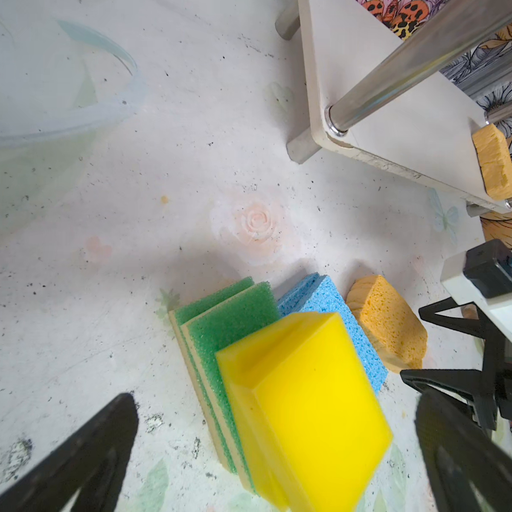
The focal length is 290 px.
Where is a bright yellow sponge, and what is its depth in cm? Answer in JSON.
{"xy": [500, 182], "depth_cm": 46.5}
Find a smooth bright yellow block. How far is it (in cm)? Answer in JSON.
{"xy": [295, 381], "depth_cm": 14.9}
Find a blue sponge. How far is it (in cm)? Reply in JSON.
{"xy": [315, 295], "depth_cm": 26.3}
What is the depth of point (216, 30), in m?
0.302
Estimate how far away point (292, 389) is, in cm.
14.7
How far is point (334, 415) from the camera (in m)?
0.158
